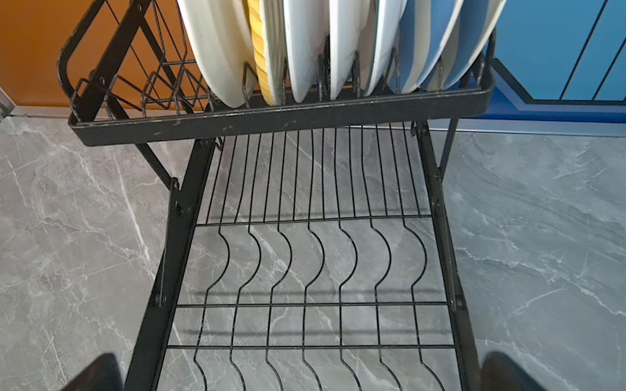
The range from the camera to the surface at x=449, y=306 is 13.9 inches.
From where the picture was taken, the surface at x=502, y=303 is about 15.5 inches away.
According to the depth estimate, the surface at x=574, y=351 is 14.5 inches from the camera.
